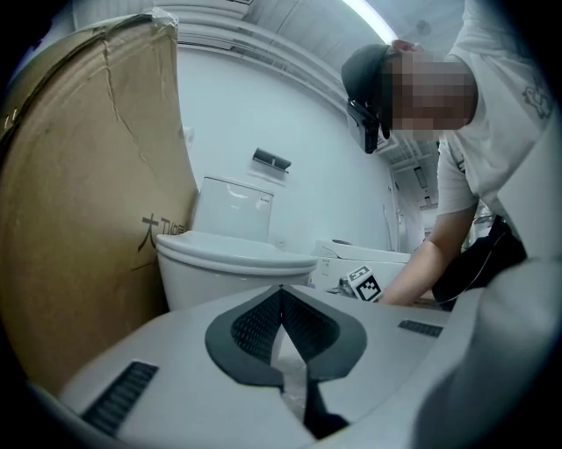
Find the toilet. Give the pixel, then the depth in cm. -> (233, 259), 13.7cm
